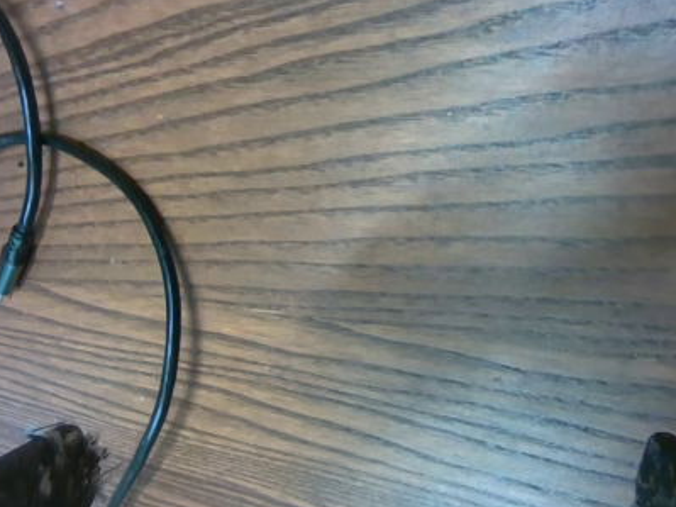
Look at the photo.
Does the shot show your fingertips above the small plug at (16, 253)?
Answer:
No.
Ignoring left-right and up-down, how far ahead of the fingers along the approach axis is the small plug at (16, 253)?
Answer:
12.8 cm.
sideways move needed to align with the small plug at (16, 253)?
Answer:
Left 14.6 cm.
